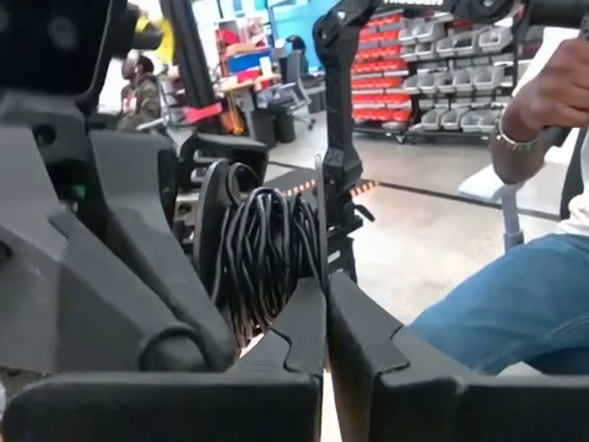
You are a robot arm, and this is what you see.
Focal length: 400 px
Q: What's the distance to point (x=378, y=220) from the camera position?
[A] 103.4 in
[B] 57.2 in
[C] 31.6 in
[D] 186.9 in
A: [A]
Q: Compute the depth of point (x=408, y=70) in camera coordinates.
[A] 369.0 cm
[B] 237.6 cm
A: [A]
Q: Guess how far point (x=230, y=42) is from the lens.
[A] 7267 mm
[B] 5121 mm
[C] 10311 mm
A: [B]
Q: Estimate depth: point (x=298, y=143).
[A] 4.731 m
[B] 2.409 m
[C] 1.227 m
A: [A]
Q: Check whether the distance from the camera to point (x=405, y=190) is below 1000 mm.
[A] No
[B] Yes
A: [A]
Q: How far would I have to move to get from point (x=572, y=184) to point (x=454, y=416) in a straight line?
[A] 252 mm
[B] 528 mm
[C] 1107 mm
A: [C]
